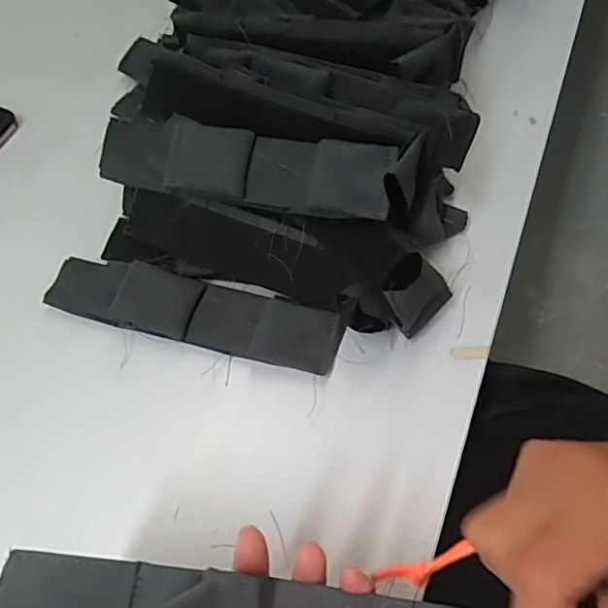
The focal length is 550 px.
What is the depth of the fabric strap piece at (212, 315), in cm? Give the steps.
Edge pixels: (54, 279), (338, 344)
Physical span ≈ 20.3 cm
Apparent span = √((338 − 54)² + (344 − 279)²) = 291 px
Depth = focal length × physical span / apparent span = 550 × 20.3 / 291 = 38.4 cm
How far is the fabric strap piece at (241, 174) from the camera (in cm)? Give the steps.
Edge pixels: (102, 151), (416, 184)
Physical span ≈ 20.6 cm
Apparent span = √((416 − 102)² + (184 − 151)²) = 316 px
Depth = focal length × physical span / apparent span = 550 × 20.6 / 316 = 35.9 cm
